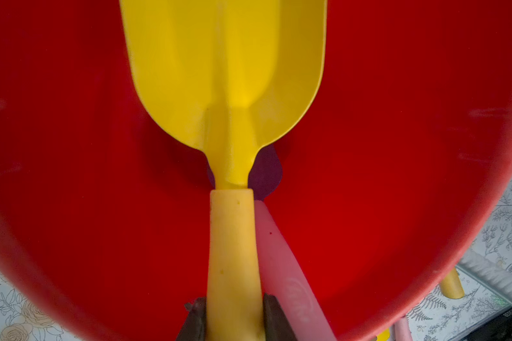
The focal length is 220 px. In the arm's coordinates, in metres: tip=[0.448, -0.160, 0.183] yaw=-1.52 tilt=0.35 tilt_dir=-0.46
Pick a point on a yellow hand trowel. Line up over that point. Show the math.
Yellow hand trowel: at (225, 48)
Where the gripper would land: (233, 305)
Offset right in the picture: about -0.001 m
Offset up in the picture: about 0.101 m
Picture right, in the arm's axes = (cos(yaw), sin(yaw)) = (cos(-1.52), sin(-1.52)) = (0.051, -0.999)
Picture up, in the arm's axes = (-sin(yaw), cos(yaw)) = (0.999, 0.051)
Move = offset right * picture right + offset up * picture up = -0.001 * (0.051, -0.999) + 0.101 * (0.999, 0.051) = (0.101, 0.006) m
New position = tip + move = (0.448, -0.160) + (0.101, 0.006) = (0.549, -0.154) m
Length of the move = sqrt(0.101^2 + 0.006^2) = 0.101 m
Lined up before the move (within 0.02 m)? 0.101 >= 0.02, so no
